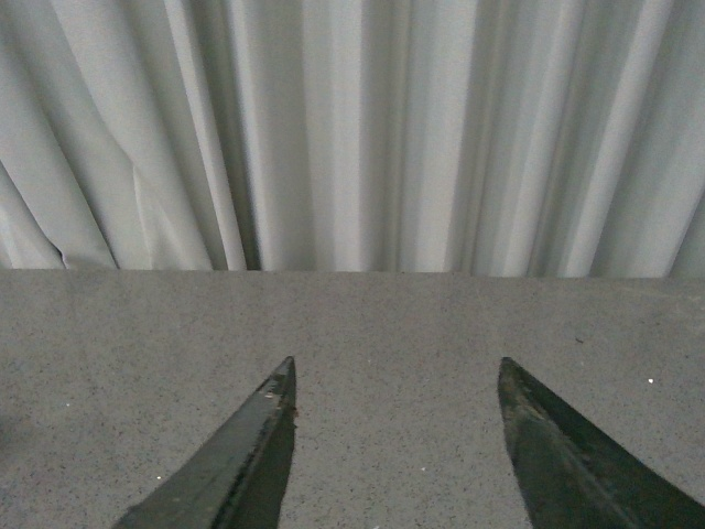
How far from the camera would you say point (109,408) is?
Answer: about 455 mm
nearer the camera? point (513,428) or point (561,93)
Answer: point (513,428)
Which has the larger distance to the camera, point (106,110) or point (476,450)?
Answer: point (106,110)
If I'm looking through this camera, how far away is point (574,191)?
Answer: about 657 mm
What's the distance from my viewpoint to point (519,90)?
Answer: about 577 mm
Q: distance between point (561,93) and point (574,191)?
Answer: about 167 mm
